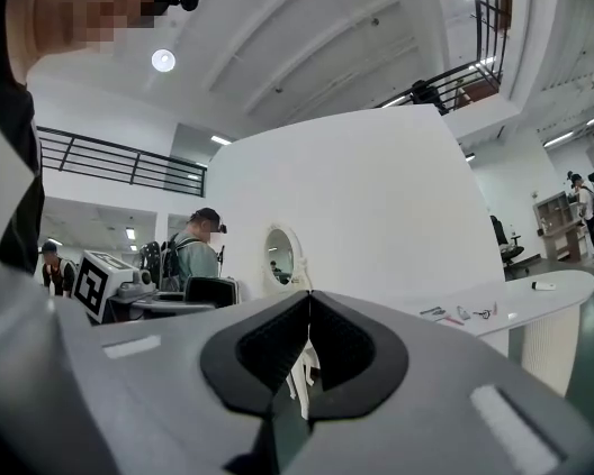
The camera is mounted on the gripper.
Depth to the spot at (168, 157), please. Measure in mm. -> 3223 millimeters
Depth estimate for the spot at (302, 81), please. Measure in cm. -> 390.5 centimeters
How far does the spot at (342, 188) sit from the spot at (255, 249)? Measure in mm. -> 1292 millimeters
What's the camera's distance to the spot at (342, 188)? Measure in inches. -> 51.7 inches
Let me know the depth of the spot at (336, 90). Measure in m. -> 4.175 meters
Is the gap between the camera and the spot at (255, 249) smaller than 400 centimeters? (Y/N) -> Y
